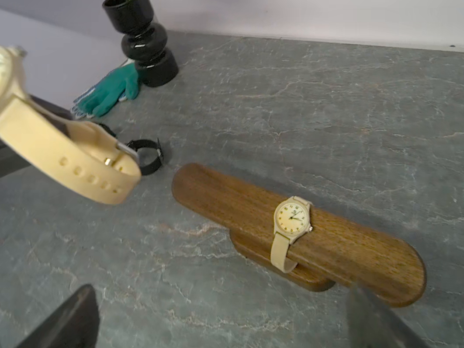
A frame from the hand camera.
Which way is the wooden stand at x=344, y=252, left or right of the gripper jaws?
right
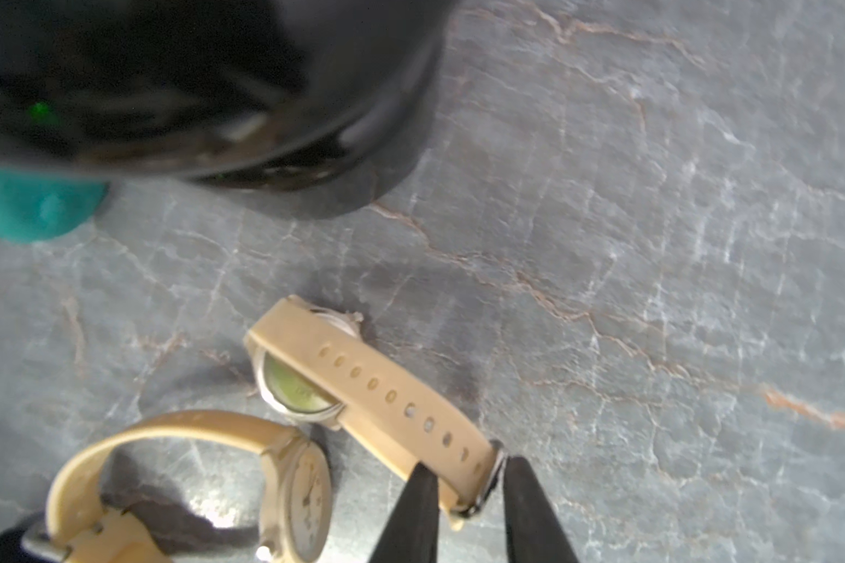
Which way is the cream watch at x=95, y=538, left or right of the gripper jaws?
left
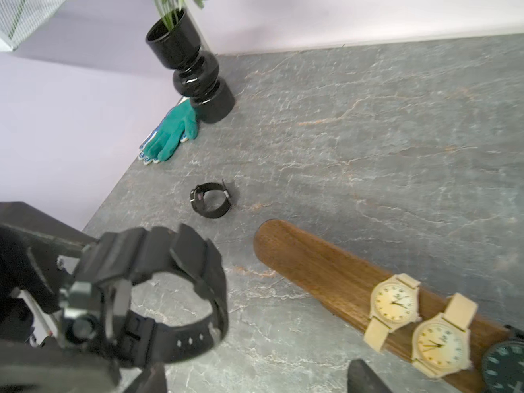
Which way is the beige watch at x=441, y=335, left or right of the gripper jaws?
right
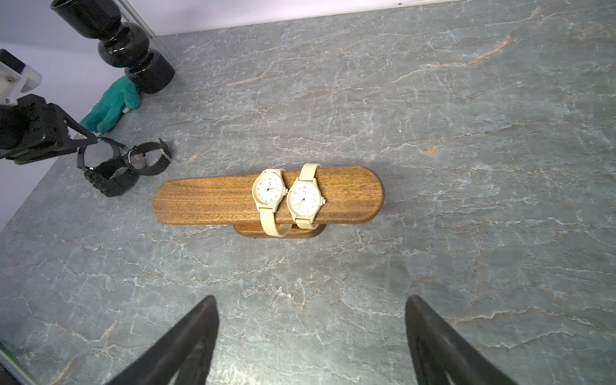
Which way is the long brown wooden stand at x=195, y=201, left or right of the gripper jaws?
left
